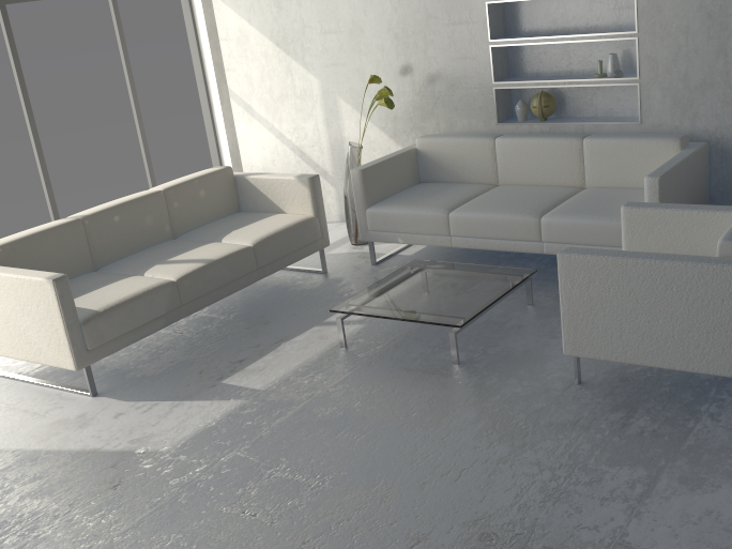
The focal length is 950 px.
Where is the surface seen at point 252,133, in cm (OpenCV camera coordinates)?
(-83, -104, 711)

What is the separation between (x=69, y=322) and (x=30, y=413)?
460 millimetres

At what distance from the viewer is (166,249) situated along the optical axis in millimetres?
5259

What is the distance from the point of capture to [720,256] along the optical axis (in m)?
3.34

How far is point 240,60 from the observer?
273 inches

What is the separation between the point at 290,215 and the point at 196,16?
3.16m

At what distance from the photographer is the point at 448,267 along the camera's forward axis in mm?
4934

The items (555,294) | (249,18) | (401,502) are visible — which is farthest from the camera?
(249,18)

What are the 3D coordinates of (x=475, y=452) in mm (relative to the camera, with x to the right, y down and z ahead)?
(402, 652, 3449)

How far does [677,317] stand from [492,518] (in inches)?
41.3

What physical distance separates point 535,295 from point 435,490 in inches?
74.3

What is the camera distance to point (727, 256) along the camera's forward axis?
3.33 meters

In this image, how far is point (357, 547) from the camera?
2.99 meters

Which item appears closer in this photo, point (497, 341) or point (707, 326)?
point (707, 326)

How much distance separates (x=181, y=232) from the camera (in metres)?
5.58

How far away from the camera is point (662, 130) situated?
17.3 ft

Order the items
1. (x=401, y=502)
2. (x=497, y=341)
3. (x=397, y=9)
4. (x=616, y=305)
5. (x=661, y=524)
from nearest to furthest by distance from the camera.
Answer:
(x=661, y=524)
(x=401, y=502)
(x=616, y=305)
(x=497, y=341)
(x=397, y=9)

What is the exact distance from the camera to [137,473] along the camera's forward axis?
3.67 m

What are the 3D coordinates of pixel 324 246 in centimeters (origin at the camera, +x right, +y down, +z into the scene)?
(-24, -16, 570)

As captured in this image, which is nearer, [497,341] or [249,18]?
[497,341]

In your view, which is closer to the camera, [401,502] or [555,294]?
[401,502]

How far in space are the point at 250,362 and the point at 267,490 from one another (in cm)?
124

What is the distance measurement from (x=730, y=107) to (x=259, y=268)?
2.70 meters
